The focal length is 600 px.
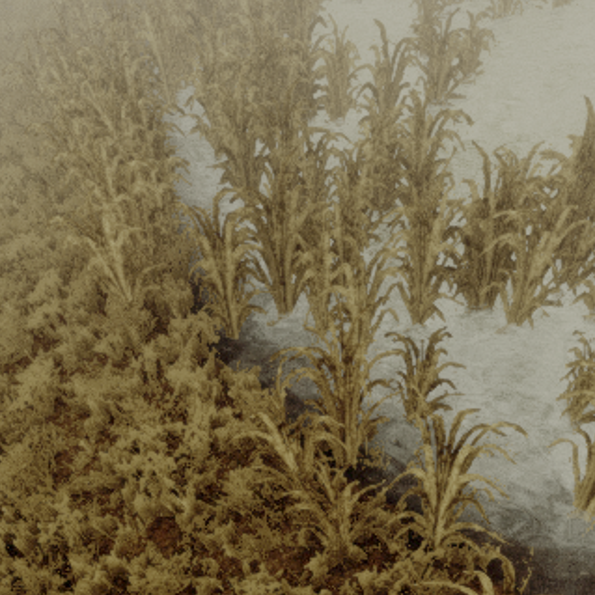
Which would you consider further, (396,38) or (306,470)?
(396,38)

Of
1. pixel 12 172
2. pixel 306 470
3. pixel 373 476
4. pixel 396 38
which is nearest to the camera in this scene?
pixel 306 470

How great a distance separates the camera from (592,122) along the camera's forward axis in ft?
21.6

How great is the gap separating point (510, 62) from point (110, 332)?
9217 mm

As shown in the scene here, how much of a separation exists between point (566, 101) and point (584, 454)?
23.6ft

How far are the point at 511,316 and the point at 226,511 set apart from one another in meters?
3.66

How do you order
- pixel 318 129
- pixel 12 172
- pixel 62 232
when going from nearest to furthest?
pixel 318 129 → pixel 62 232 → pixel 12 172

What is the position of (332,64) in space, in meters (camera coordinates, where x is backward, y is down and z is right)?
(-10.11, -3.42, 0.47)

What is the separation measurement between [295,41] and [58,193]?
435 centimetres

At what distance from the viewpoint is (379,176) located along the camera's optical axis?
7.66m

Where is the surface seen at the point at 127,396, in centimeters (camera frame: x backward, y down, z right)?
(-648, 113, -192)

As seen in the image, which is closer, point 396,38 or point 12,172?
point 12,172

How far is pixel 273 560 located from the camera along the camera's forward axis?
16.3ft

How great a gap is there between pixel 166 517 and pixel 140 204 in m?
4.28

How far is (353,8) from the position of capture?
15183 millimetres

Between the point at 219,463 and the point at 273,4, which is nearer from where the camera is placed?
the point at 219,463

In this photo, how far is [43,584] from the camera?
486cm

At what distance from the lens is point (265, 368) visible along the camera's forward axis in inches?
267

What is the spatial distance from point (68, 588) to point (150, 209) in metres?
4.92

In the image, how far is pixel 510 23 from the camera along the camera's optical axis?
1244 cm

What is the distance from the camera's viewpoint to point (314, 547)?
5.00 metres

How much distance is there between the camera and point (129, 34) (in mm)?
11752

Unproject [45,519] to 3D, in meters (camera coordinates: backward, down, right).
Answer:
(-5.24, 2.12, -2.42)
